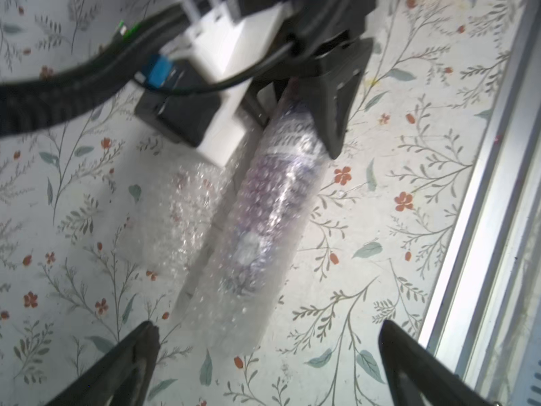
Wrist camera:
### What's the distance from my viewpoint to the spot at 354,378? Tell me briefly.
Depth: 21.4 cm.

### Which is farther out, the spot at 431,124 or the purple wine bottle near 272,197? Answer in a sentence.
It would be the spot at 431,124.

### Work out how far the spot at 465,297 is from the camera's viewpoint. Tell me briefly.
Roughly 21.6 cm.

